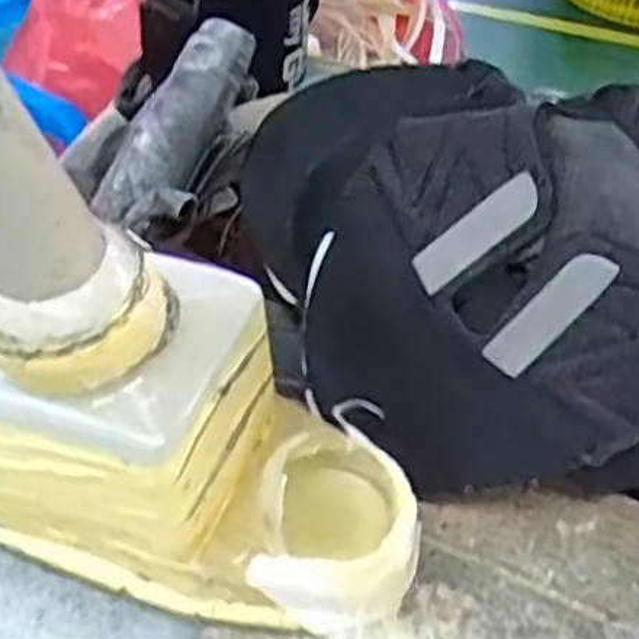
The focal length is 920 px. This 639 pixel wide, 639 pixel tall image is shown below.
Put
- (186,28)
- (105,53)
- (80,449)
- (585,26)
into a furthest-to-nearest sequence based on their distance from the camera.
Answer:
(585,26) → (105,53) → (186,28) → (80,449)

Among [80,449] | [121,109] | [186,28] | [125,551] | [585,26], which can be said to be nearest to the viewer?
[80,449]

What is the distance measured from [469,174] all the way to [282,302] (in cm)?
14.3

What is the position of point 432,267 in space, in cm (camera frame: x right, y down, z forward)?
(5.5, -2.5, 45.1)

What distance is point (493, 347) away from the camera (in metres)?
0.447

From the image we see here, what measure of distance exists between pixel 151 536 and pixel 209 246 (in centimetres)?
23.9

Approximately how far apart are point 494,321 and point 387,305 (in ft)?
0.179

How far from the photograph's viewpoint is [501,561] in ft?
1.503

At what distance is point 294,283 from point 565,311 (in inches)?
6.13

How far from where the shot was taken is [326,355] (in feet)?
1.560

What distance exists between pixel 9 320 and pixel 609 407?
268 mm

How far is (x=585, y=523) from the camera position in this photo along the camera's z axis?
0.472 metres

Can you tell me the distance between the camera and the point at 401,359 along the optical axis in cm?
45.9

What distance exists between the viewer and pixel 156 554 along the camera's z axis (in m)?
0.406

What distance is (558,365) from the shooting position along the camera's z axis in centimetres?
43.5

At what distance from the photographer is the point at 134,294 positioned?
1.162 ft

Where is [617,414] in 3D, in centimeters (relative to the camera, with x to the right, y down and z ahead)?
(13.8, 4.4, 43.1)

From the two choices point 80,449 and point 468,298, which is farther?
point 468,298

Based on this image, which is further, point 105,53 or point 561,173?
point 105,53

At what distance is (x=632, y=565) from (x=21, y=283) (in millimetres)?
319

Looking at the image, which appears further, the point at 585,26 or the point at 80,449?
the point at 585,26

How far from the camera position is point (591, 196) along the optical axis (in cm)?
41.3

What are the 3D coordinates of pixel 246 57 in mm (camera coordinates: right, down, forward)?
(-43, -155, 538)
